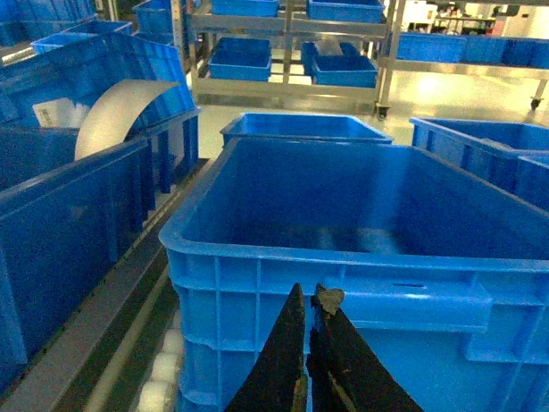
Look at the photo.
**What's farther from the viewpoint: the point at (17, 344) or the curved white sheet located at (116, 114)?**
The curved white sheet located at (116, 114).

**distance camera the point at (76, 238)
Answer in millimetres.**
409 millimeters.

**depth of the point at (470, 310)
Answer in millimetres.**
218 millimeters.

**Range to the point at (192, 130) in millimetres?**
995 millimeters.

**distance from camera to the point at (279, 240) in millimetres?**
618 millimeters.

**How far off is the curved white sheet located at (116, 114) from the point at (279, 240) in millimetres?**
325 millimeters.

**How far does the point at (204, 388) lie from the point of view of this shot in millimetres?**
271 millimeters.

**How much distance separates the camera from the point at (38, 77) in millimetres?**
606 millimeters.

